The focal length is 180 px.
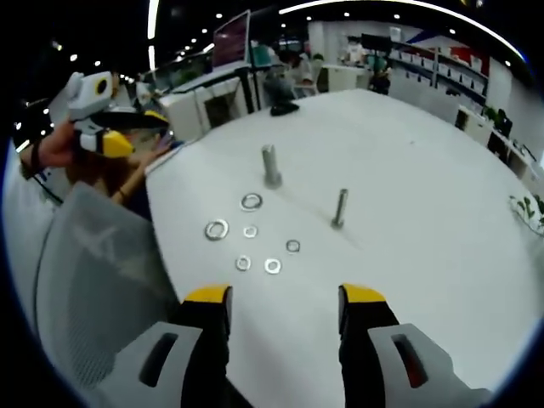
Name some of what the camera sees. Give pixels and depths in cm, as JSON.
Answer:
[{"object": "small bolt", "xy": [340, 208], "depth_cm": 19.8}, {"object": "small washers", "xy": [273, 266], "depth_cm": 20.1}]

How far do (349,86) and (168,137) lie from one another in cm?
307.4

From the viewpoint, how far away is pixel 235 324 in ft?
0.52

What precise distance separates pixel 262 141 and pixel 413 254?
0.38 meters

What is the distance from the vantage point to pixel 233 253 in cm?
21.8

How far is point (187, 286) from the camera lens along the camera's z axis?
0.19m

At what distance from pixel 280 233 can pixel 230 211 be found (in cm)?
8.7

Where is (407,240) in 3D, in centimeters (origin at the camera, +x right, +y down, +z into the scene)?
(17.4, 4.4, 19.5)

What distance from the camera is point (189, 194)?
0.31 m

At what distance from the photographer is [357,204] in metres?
0.25

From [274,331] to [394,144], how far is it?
46.4cm

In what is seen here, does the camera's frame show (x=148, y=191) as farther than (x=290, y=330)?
Yes

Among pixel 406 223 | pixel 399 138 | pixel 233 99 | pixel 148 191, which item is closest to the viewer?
pixel 406 223

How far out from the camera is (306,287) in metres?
0.18

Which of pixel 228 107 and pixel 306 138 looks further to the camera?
pixel 228 107

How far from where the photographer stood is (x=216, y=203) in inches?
11.14

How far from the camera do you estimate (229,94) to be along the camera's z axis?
5.962ft

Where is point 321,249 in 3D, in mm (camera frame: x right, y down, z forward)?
(52, 50, 208)
